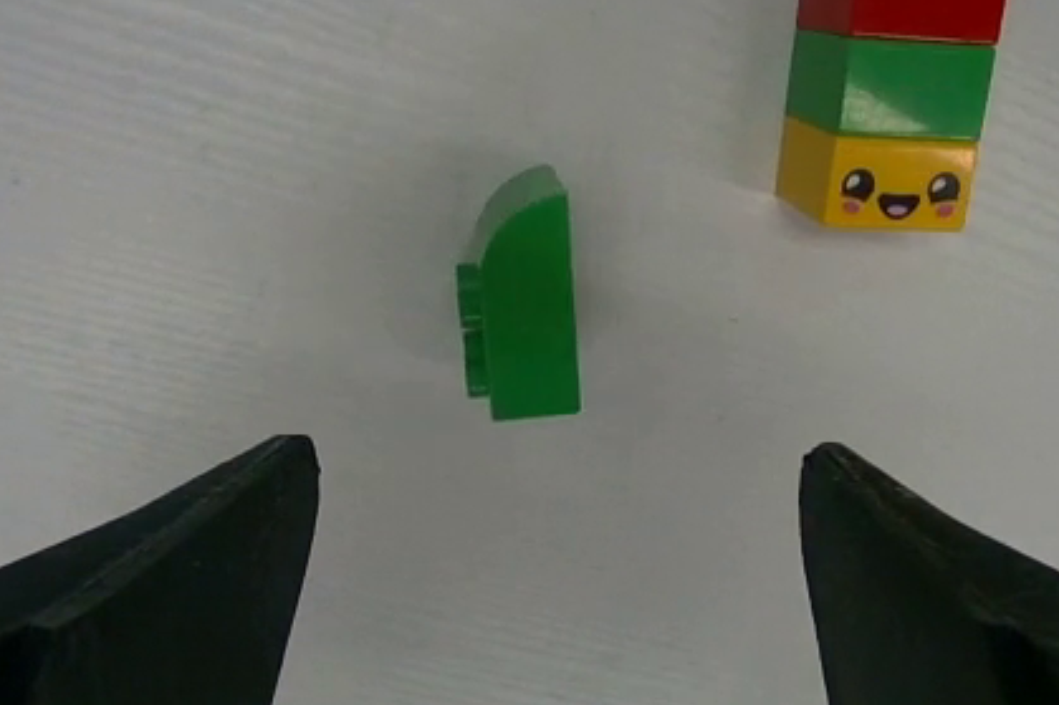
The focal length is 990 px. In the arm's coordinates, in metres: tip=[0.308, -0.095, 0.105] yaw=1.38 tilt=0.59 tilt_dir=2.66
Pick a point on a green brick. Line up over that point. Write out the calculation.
Green brick: at (524, 304)
Where the gripper would land: (509, 349)
Error right in the image ≈ 0.003 m
Error up in the image ≈ 0.010 m
Image right, in the arm's axes = (cos(yaw), sin(yaw)) = (cos(1.38), sin(1.38)) = (0.190, 0.982)
Image up, in the arm's axes = (-sin(yaw), cos(yaw)) = (-0.982, 0.190)
Move = error right × image right + error up × image up = 0.003 × (0.190, 0.982) + 0.010 × (-0.982, 0.190) = (-0.009, 0.005) m
Target = tip + move = (0.308, -0.095) + (-0.009, 0.005) = (0.299, -0.090) m
Length of the move = √((-0.009)² + 0.005²) = 0.010 m
Already lined up (within 0.02 m)? 0.010 < 0.02, so yes
